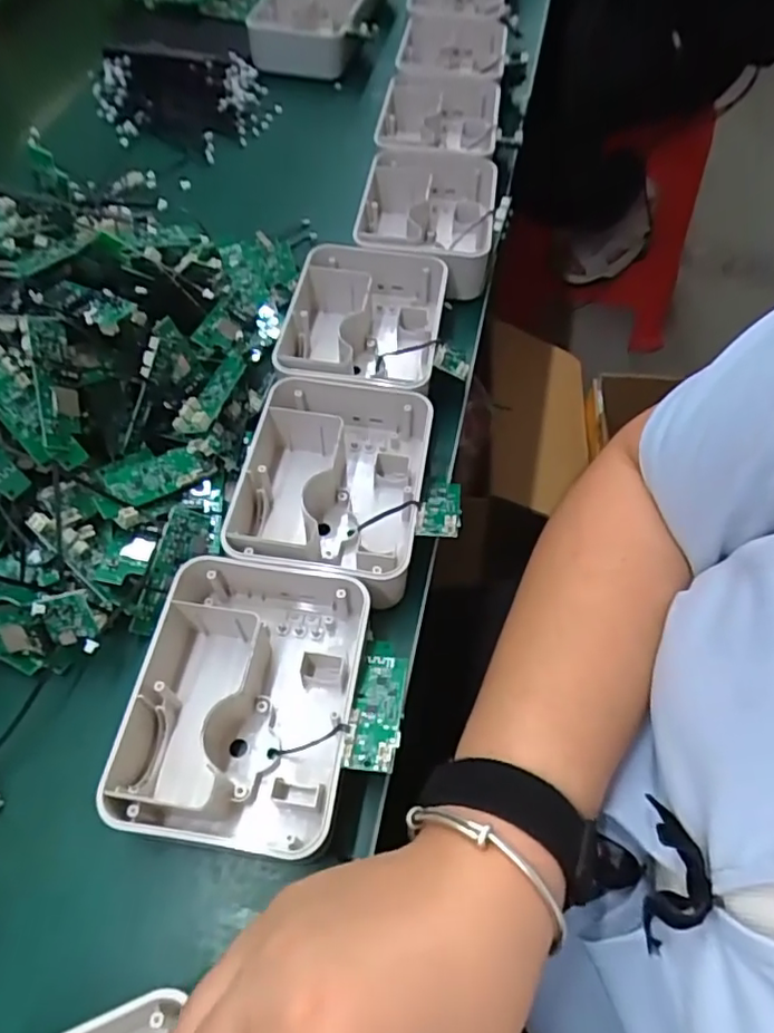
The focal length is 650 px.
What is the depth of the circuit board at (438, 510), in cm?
36.3
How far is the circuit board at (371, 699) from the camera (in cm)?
30.4
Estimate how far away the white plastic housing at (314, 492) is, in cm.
37.4
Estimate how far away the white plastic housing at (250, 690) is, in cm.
31.0
